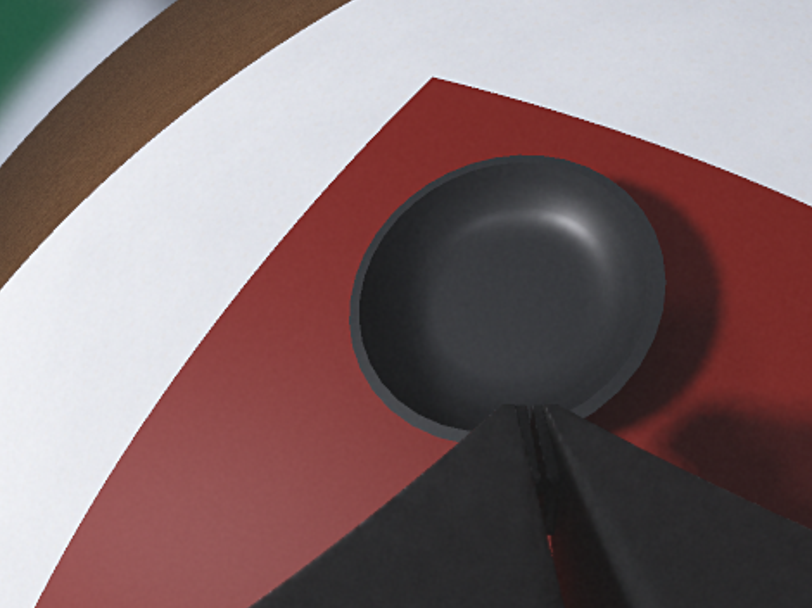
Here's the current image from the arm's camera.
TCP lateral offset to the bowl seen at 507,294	left: 0.1cm
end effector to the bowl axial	5.2cm
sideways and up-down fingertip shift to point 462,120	left: 1.5cm and up: 6.3cm
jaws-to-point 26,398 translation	left: 25.5cm, down: 6.2cm and forward: 8.9cm
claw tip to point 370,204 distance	11.2cm
